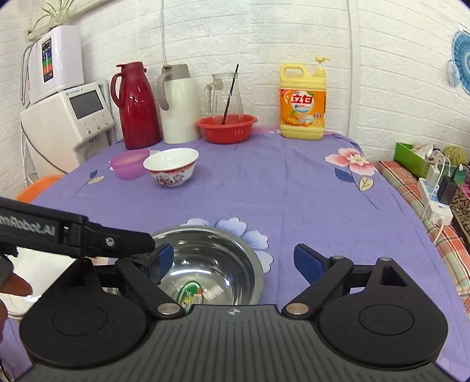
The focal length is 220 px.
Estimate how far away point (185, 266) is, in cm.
23.4
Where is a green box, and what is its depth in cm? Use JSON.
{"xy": [405, 157], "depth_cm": 62.0}
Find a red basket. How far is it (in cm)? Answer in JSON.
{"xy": [229, 133], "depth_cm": 60.2}
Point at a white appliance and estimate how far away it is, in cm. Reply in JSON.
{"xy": [67, 125], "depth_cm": 59.7}
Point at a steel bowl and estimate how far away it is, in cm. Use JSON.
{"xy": [213, 257], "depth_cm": 22.5}
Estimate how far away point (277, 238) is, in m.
0.280
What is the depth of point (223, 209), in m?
0.345
